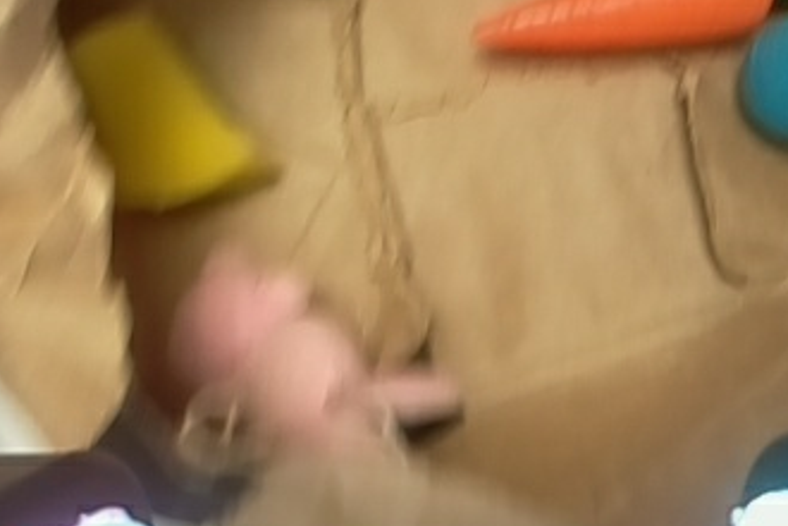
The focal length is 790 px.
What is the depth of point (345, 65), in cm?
25.4
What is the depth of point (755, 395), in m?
0.194
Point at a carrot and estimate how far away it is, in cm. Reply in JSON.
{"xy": [636, 3], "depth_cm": 24.1}
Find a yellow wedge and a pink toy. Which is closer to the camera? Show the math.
Yellow wedge: at (161, 115), depth ≈ 23.1 cm
Pink toy: at (280, 343), depth ≈ 20.2 cm
Depths: 20.2 < 23.1
Answer: pink toy
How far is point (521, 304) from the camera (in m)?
0.259
